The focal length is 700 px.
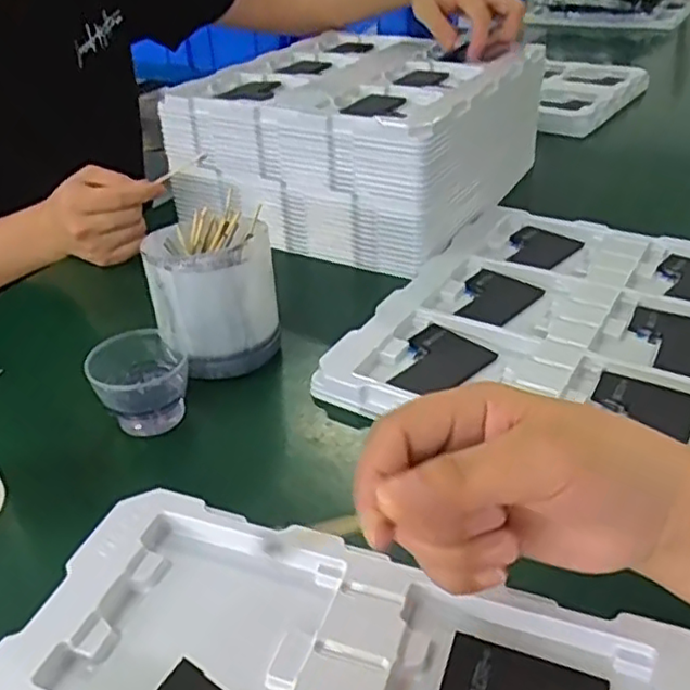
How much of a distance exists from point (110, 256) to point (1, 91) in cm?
26.6

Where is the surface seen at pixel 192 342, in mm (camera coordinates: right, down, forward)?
(-104, -2, 477)

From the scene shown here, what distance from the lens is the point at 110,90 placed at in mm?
862

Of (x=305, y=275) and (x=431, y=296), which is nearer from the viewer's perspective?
(x=431, y=296)

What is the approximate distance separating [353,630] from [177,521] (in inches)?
4.19

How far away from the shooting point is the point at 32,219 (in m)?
0.677

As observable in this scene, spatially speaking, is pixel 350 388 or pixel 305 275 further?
pixel 305 275

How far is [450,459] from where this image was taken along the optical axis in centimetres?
23.7

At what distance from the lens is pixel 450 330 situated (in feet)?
1.720

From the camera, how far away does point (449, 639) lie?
0.293m

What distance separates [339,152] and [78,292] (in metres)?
0.298

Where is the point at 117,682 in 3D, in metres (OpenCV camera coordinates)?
(-0.093, 0.138, 0.285)

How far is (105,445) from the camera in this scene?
0.478 m

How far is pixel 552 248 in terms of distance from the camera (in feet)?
2.090

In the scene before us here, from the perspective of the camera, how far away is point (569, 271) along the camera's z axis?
0.589 metres

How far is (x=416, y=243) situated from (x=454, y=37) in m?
0.286

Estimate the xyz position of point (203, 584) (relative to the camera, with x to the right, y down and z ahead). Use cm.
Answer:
(-6.6, 11.1, 32.4)

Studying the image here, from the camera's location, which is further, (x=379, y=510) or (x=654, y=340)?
(x=654, y=340)

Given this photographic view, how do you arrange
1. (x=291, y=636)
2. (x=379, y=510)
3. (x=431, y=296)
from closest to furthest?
(x=379, y=510), (x=291, y=636), (x=431, y=296)

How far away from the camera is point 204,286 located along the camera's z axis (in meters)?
0.461

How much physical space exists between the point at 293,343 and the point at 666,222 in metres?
1.749

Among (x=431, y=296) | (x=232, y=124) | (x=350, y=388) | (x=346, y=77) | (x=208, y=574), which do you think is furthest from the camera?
(x=346, y=77)

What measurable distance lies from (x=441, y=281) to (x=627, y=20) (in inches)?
47.03
